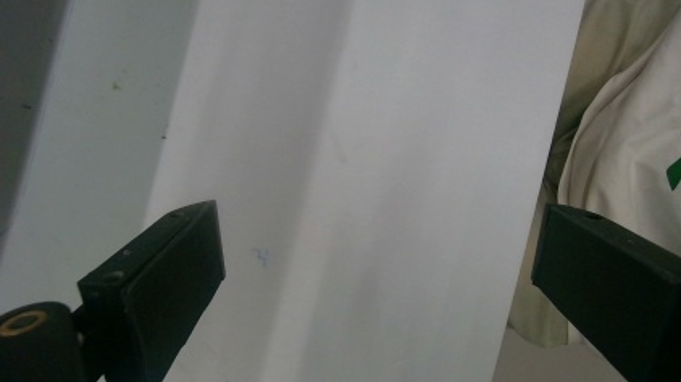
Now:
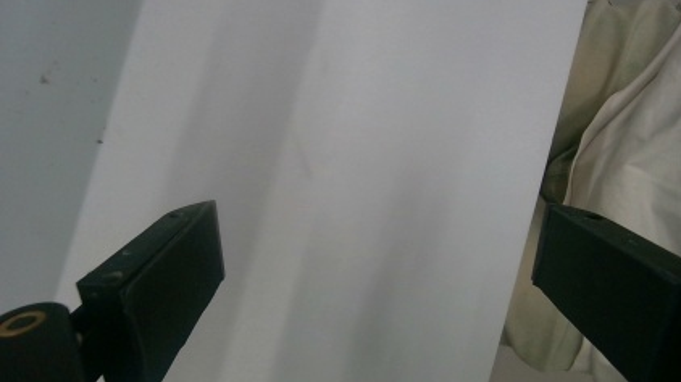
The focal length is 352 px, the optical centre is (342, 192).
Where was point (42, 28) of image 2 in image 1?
[113, 42]
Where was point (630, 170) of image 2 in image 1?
[625, 149]
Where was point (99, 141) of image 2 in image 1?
[163, 136]
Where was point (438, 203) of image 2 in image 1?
[455, 181]
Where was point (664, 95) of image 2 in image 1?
[656, 80]
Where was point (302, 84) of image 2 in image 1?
[335, 82]
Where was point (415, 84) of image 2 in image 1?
[433, 78]
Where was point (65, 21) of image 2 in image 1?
[131, 36]
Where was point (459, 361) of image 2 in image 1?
[476, 316]
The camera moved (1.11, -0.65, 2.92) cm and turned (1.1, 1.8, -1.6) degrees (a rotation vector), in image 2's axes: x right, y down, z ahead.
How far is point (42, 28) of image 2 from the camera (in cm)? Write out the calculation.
In image 1: (113, 42)
Lens distortion: small
With the camera's turn undone = (113, 42) rotated by (-1.1, -1.8, 1.6) degrees = (103, 40)
Shift in x = 103 - 42 = 61 px
Pixels from centre = 103 - 342 = -239 px
Depth = (focal length * move right - pixels from centre * move ahead) / shift = (352 * 1.11 - (-239) * 2.92) / 61 = (390.72 - (-697.88)) / 61 = 1088.6 / 61 = 17.8 cm
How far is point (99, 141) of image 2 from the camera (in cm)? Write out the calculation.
In image 1: (163, 136)
Lens distortion: small
With the camera's turn undone = (163, 136) rotated by (-1.1, -1.8, 1.6) degrees = (151, 137)
Shift in x = 151 - 99 = 52 px
Pixels from centre = 151 - 342 = -191 px
Depth = (focal length * move right - pixels from centre * move ahead) / shift = (352 * 1.11 - (-191) * 2.92) / 52 = (390.72 - (-557.72)) / 52 = 948.44 / 52 = 18.2 cm
